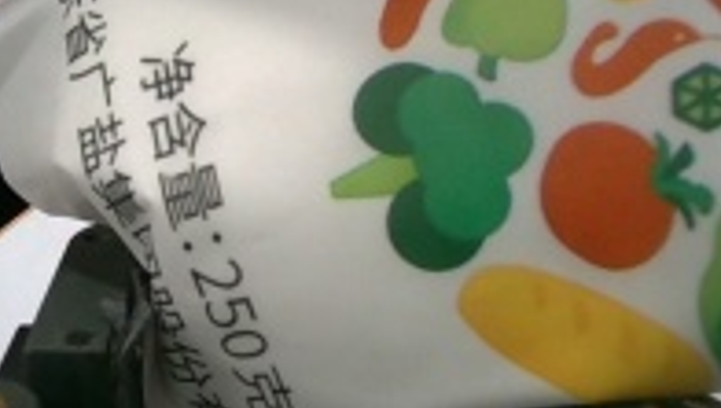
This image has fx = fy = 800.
Depth to the white veggie-print pouch located at <535, 141>, please. Give it in millimeters. If something is missing from the image, reply "n/a".
71
Is the point at <502, 244> less than 54 mm out from the lens? Reply YES or NO.
NO
Report the depth value at the point at <343, 222>. Give it in millimeters.
74
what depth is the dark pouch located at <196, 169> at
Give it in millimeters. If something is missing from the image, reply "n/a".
n/a
